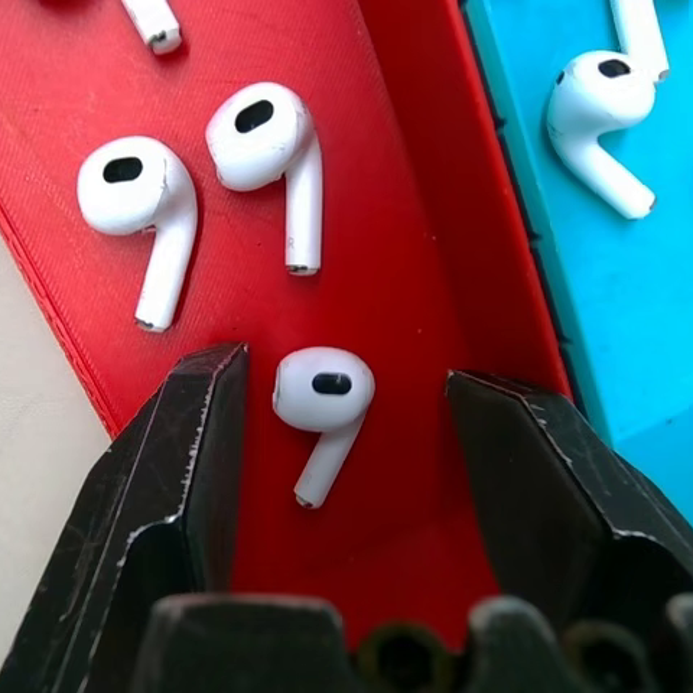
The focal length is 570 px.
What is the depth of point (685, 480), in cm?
10.3
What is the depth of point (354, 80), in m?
0.097
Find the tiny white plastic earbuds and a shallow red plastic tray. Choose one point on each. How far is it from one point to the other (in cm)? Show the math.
Tiny white plastic earbuds: pixel (322, 410), depth ≈ 9.9 cm
Shallow red plastic tray: pixel (18, 186), depth ≈ 9.4 cm
Offset across the image ≈ 6.3 cm
Depth offset = 9.9 − 9.4 = 0.5 cm
Distance = √(offset across the image² + depth offset²) = √(6.3² + 0.5²) = 6.3 cm
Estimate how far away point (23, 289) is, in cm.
10.0
